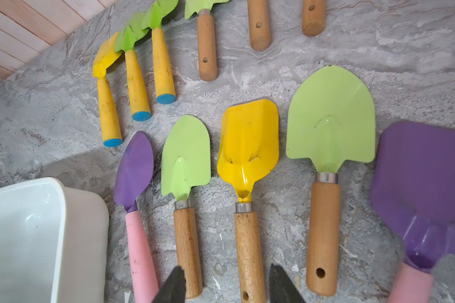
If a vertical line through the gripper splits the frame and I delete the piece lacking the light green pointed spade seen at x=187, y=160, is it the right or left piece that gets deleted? right
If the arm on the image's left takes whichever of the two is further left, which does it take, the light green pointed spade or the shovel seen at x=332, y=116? the light green pointed spade
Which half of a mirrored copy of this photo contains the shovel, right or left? left
